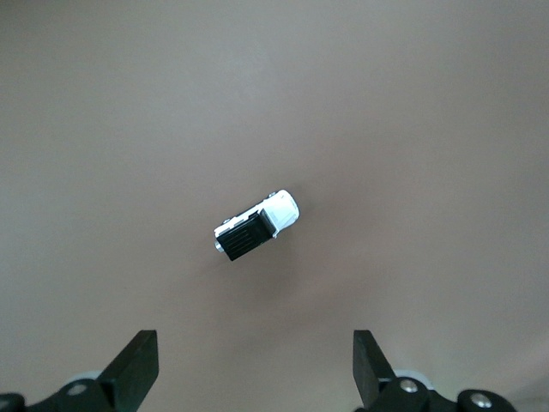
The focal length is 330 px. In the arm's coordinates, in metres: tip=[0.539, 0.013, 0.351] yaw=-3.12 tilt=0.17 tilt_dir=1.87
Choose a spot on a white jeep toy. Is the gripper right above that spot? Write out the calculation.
White jeep toy: pixel (256, 225)
Where the gripper would land: (259, 192)
Gap right in the image ≈ -0.005 m
Gap up in the image ≈ -0.035 m
Image right, in the arm's axes = (cos(yaw), sin(yaw)) = (cos(-3.12), sin(-3.12)) = (-1.000, -0.022)
Image up, in the arm's axes = (-sin(yaw), cos(yaw)) = (0.022, -1.000)
Move = gap right * image right + gap up * image up = -0.005 * (-1.000, -0.022) + (-0.035) * (0.022, -1.000) = (0.004, 0.035) m
Goal = tip + move = (0.539, 0.013) + (0.004, 0.035) = (0.543, 0.048) m
Distance to move = sqrt(0.004^2 + 0.035^2) = 0.035 m
Lined up (within 0.02 m)? 0.035 >= 0.02, so no
